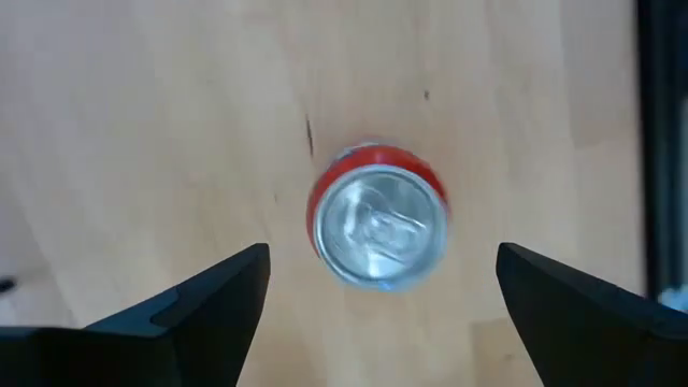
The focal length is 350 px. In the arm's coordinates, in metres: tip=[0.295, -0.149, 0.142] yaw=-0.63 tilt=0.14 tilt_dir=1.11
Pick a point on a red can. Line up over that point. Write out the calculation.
Red can: at (377, 215)
Going straight down, the gripper lands at: (374, 228)
Error right in the picture ≈ 0.001 m
Error up in the picture ≈ 0.006 m
Picture right, in the arm's axes = (cos(yaw), sin(yaw)) = (cos(-0.63), sin(-0.63)) = (0.808, -0.589)
Picture up, in the arm's axes = (-sin(yaw), cos(yaw)) = (0.589, 0.808)
Move = error right · picture right + error up · picture up = 0.001 · (0.808, -0.589) + 0.006 · (0.589, 0.808) = (0.004, 0.004) m
Goal = tip + move = (0.295, -0.149) + (0.004, 0.004) = (0.299, -0.145) m
Length of the move = √(0.004² + 0.004²) = 0.006 m
Lined up to begin with (within 0.02 m)? 0.006 < 0.02, so yes
